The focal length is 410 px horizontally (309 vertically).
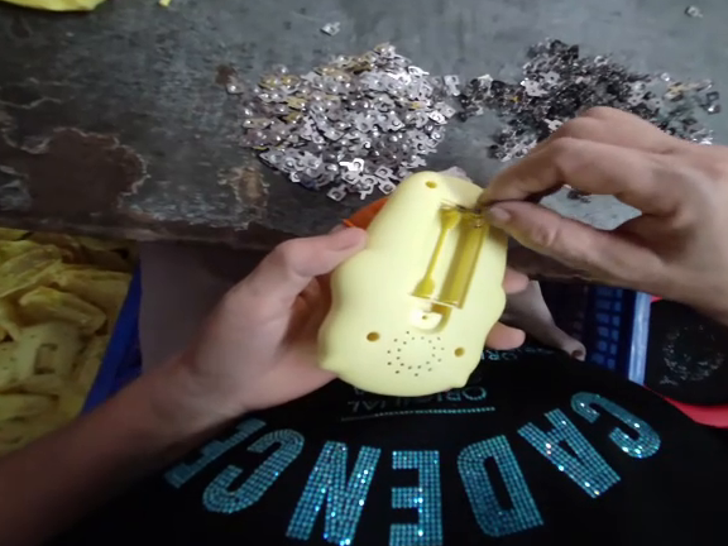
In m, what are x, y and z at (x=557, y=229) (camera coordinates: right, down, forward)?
(0.071, -0.021, 0.139)

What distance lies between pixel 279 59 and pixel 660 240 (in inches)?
10.34

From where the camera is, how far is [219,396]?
0.197 metres

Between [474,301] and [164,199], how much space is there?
19.8cm

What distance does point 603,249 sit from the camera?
134mm

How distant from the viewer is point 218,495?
16.5 centimetres

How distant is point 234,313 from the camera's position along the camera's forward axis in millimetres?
167

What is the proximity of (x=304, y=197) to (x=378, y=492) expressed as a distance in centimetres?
19.2

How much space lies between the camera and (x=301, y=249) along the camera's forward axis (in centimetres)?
15.2

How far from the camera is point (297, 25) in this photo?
0.256 metres

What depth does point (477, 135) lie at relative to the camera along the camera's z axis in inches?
9.81

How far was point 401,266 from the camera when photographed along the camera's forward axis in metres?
0.160

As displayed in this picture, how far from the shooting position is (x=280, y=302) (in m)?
0.165

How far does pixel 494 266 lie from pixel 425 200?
4.8 cm

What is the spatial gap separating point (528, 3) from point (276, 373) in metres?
0.350

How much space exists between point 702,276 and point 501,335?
0.271ft

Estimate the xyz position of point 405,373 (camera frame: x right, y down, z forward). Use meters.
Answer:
(0.016, 0.048, 0.155)

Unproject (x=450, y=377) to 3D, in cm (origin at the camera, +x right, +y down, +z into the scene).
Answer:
(3.5, 5.3, 16.2)
